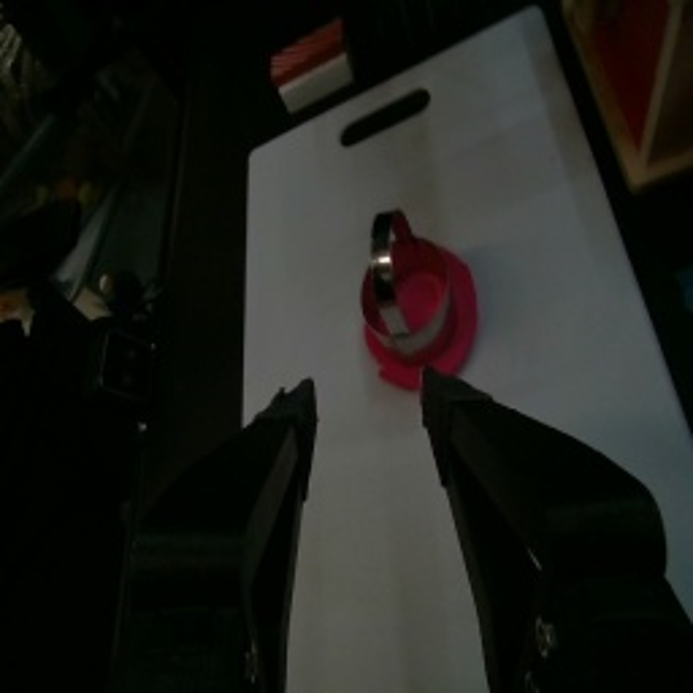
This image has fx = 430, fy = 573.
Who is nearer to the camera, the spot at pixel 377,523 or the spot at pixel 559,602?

The spot at pixel 559,602

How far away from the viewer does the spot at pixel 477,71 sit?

35.2 cm

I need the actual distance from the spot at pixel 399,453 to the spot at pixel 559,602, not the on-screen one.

20.9 cm

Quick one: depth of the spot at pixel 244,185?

42.3 cm

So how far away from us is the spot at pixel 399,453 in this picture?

27.8 cm

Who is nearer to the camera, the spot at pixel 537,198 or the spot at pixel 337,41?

The spot at pixel 537,198

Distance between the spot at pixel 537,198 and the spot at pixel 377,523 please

20.0 cm

